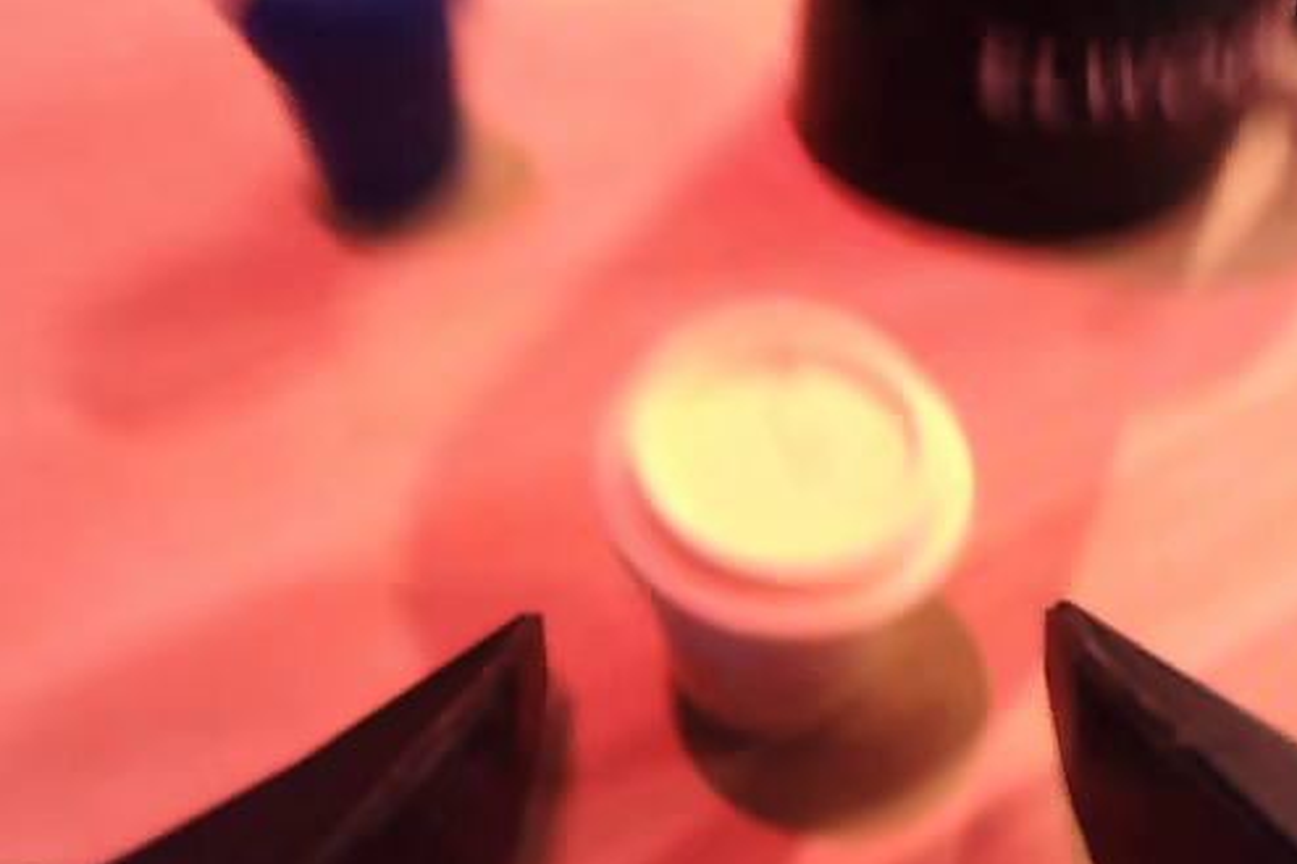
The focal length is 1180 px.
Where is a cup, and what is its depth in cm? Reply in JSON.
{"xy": [783, 471], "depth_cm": 11.3}
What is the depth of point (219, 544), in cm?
15.6
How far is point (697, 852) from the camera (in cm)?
13.1
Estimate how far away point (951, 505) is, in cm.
11.5
